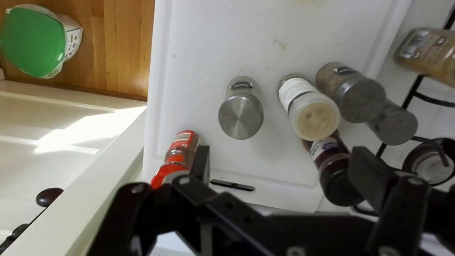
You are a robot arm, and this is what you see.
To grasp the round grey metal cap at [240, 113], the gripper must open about 4.4 cm.
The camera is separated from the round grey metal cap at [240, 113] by 25.3 cm.
